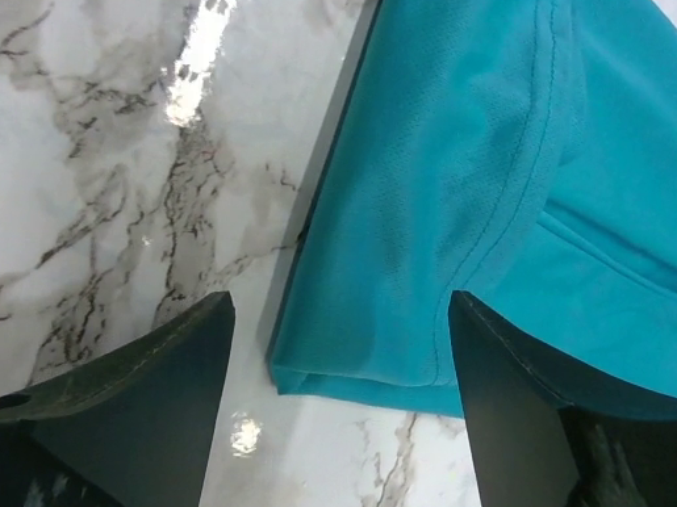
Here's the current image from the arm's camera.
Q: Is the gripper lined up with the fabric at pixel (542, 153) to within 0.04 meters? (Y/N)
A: N
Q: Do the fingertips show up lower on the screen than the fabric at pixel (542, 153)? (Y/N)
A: Y.
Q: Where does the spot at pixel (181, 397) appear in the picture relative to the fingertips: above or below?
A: The spot at pixel (181, 397) appears below the fingertips in the picture.
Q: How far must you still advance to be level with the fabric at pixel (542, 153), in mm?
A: About 56 millimeters along the axis.
